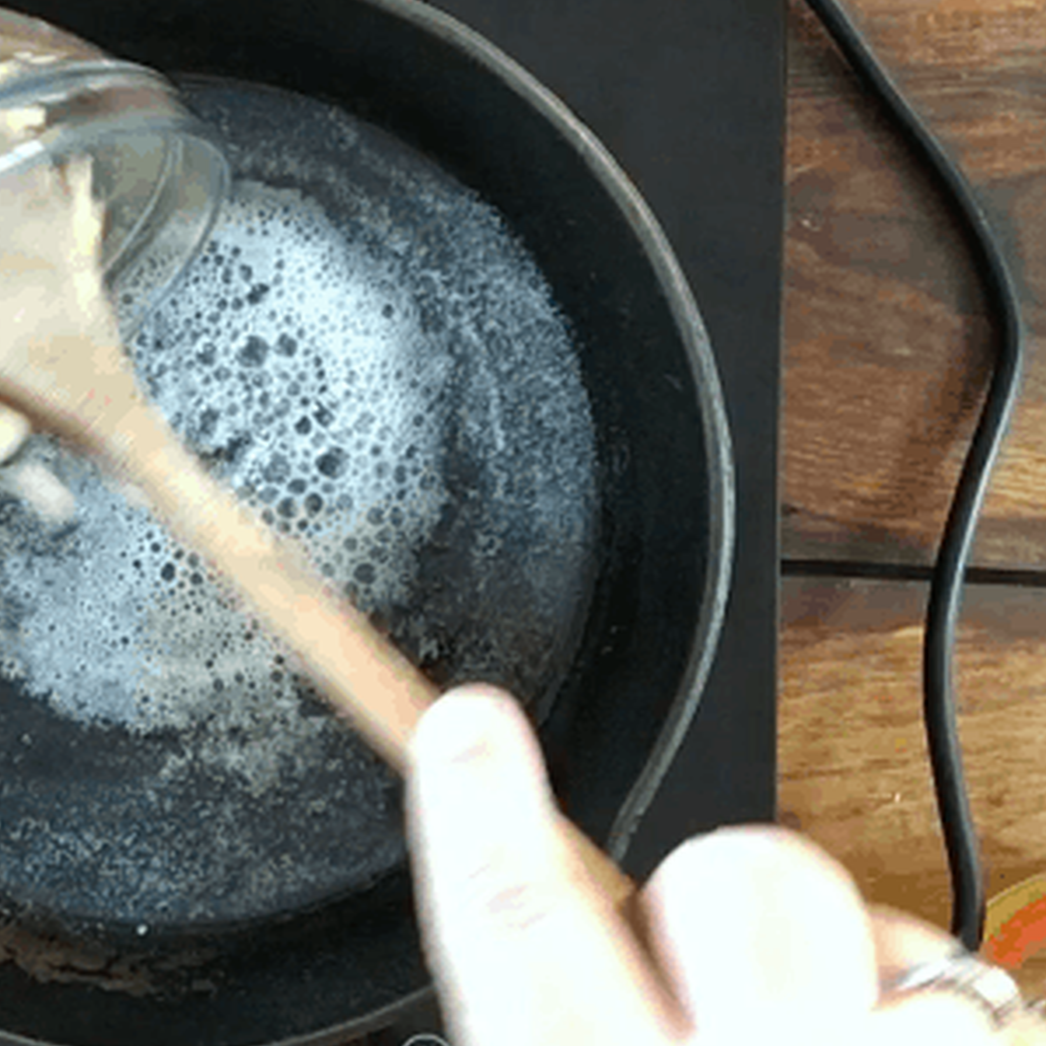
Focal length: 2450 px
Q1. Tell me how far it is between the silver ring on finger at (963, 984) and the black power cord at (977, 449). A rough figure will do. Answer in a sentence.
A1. The direct distance between the silver ring on finger at (963, 984) and the black power cord at (977, 449) works out to 19 centimeters.

